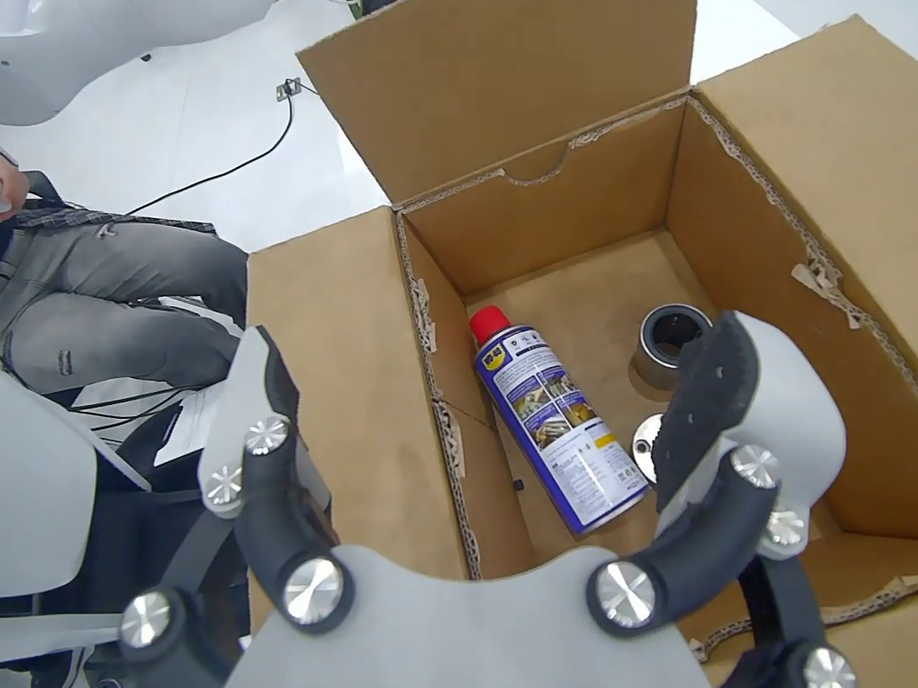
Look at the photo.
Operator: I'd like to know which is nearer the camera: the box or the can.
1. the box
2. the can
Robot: 1
